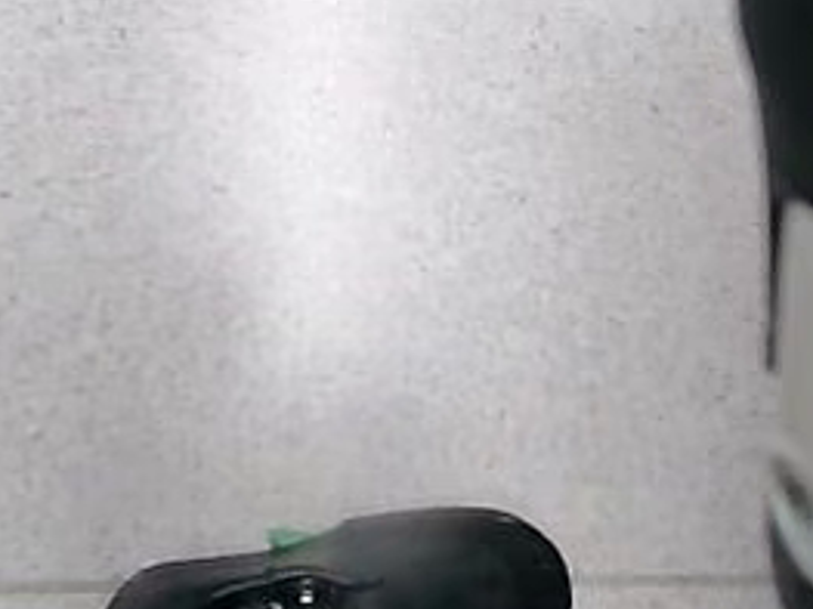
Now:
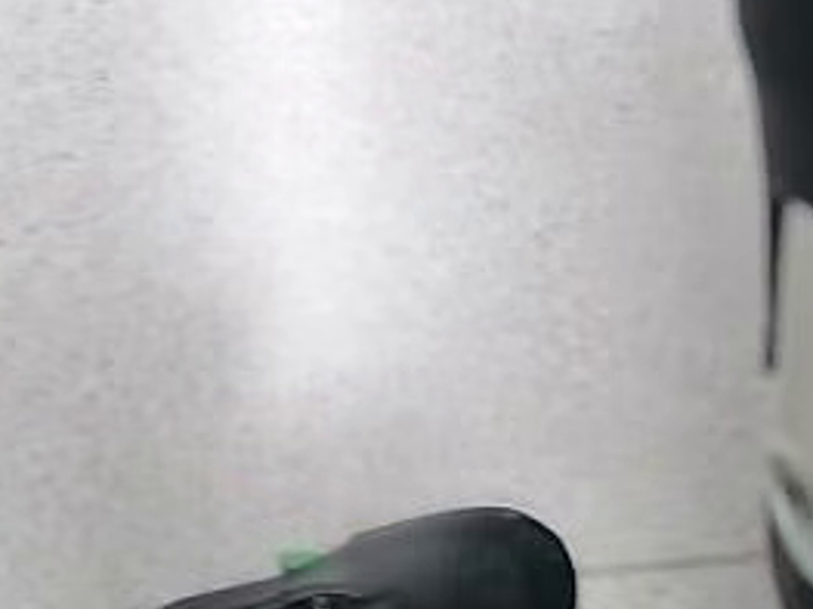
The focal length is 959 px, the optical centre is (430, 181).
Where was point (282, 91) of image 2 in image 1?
[307, 61]
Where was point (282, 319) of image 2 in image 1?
[289, 295]
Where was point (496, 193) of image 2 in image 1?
[518, 182]
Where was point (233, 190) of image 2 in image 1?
[249, 159]
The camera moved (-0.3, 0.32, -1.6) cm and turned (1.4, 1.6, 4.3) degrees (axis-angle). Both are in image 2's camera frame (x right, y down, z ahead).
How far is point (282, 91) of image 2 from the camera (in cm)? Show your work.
Same point in image 1: (307, 61)
Lens distortion: small
With the camera's turn undone = (307, 61) rotated by (-1.4, -1.6, -4.3) degrees = (272, 95)
Shift in x = 272 − 282 = -10 px
Pixels from centre = 272 − 430 = -158 px
Depth = (focal length × move right − pixels from centre × move ahead) / shift = (959 × (-0.3) − (-158) × (-1.6)) / (-10) = (-287.7 − 252.8) / (-10) = -540.5 / (-10) = 54.0 cm
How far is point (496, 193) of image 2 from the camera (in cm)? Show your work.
Same point in image 1: (518, 182)
Lens distortion: small
With the camera's turn undone = (518, 182) rotated by (-1.4, -1.6, -4.3) degrees = (492, 200)
Shift in y = 200 − 193 = 7 px, too small to triangulate
Depth by eye ≈ 53.1 cm
